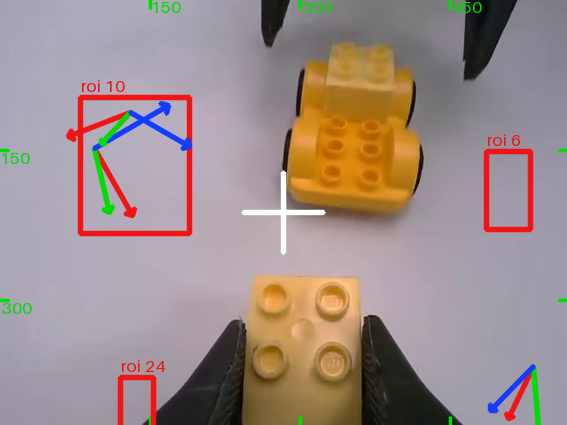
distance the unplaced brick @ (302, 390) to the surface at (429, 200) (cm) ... 12.0
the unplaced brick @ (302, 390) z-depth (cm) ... 8.2
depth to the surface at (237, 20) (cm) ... 26.3
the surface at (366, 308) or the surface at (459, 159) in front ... surface at (366, 308)
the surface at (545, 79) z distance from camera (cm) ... 22.8
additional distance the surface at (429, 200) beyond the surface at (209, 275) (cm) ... 2.4
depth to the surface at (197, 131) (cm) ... 19.5
